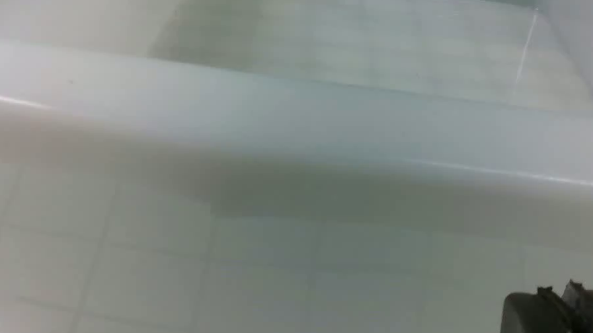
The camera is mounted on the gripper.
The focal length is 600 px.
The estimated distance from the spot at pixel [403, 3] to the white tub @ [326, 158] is 48 cm.
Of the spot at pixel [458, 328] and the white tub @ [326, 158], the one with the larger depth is the spot at pixel [458, 328].
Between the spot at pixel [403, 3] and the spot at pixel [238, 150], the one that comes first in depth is the spot at pixel [238, 150].
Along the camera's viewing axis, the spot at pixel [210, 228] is 15 cm out.
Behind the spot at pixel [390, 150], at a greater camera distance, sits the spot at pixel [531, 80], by 34 cm.
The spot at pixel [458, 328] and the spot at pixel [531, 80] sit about 34 cm from each other.
